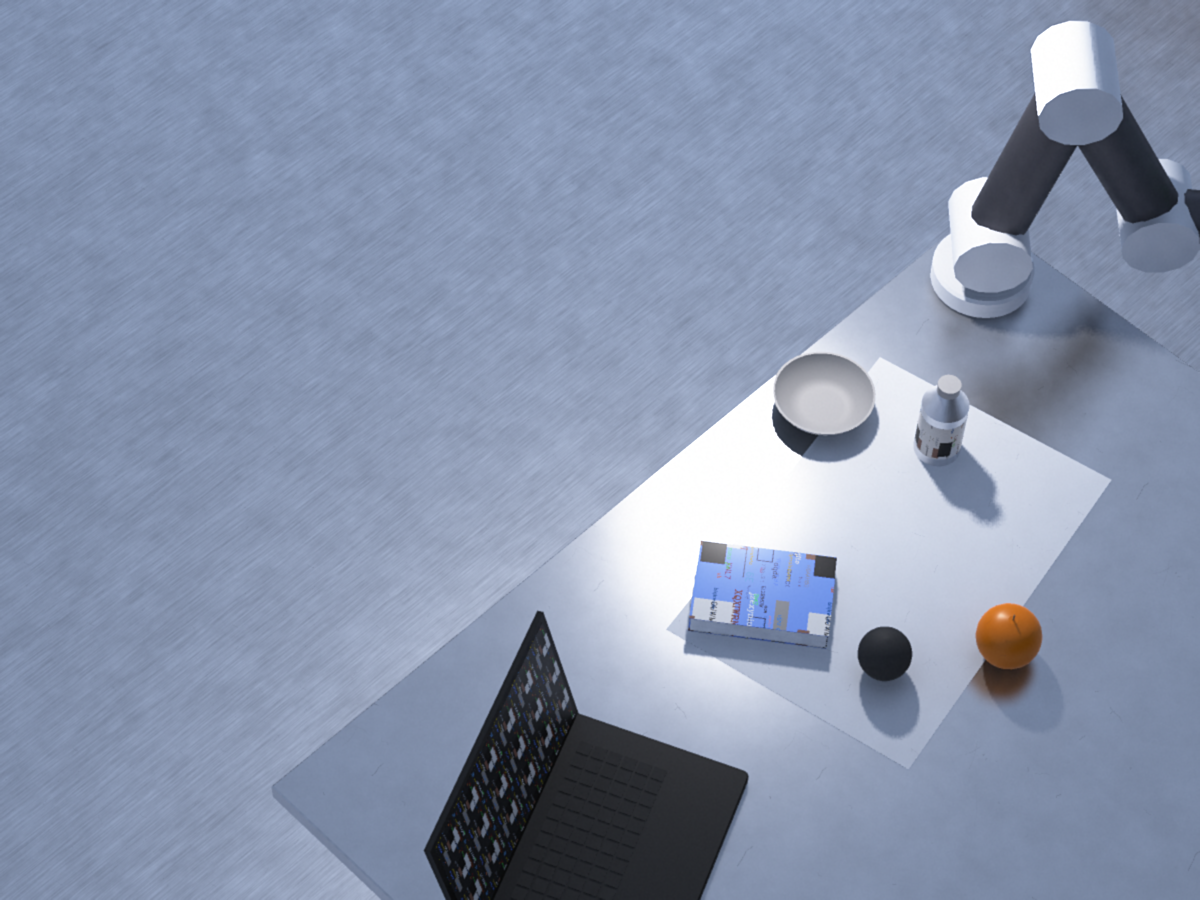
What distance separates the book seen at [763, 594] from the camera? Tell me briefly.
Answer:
It's 3.53 m away.
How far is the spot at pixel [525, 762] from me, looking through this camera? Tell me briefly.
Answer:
Depth: 3.32 m.
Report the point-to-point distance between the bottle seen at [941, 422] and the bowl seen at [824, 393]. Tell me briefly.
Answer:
Roughly 0.20 m in a straight line.
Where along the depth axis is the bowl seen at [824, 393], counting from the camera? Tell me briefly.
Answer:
Depth: 3.75 m.
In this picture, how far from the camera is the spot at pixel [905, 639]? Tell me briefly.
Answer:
It's 3.47 m away.
